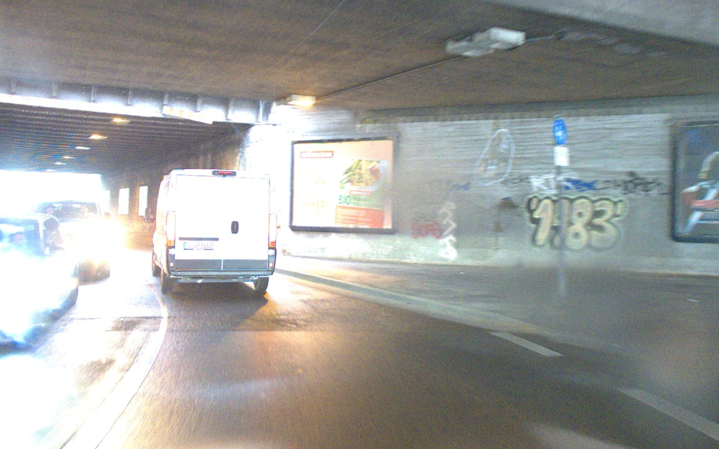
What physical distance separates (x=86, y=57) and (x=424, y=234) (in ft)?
33.4

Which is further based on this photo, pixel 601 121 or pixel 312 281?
pixel 601 121

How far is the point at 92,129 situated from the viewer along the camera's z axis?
86.8 ft

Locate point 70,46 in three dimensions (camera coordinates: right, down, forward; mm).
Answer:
(-5392, -3178, 12336)

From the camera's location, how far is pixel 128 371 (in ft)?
21.7

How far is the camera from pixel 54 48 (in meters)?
12.5

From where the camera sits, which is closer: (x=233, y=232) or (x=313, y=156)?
(x=233, y=232)

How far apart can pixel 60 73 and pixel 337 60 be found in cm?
661

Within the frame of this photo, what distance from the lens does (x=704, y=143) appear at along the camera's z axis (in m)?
15.9

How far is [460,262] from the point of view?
18.9 metres

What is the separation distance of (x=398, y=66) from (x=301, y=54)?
7.11ft

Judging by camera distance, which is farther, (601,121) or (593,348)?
(601,121)

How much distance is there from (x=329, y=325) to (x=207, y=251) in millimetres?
3357

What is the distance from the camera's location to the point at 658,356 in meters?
7.51

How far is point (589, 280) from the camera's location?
14.5 meters

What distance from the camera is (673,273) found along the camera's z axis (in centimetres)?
1613

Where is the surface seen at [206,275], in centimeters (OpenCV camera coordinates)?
(-267, 85, 1157)

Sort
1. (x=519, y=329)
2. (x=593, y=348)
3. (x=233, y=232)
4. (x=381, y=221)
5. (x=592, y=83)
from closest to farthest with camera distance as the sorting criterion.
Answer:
1. (x=593, y=348)
2. (x=519, y=329)
3. (x=233, y=232)
4. (x=592, y=83)
5. (x=381, y=221)

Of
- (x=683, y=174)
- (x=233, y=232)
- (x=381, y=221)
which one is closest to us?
(x=233, y=232)

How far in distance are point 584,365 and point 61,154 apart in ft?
122

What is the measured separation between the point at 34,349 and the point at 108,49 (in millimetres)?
6735

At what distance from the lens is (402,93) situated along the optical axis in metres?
16.7

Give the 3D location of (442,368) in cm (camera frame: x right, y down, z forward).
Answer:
(85, 141, 681)
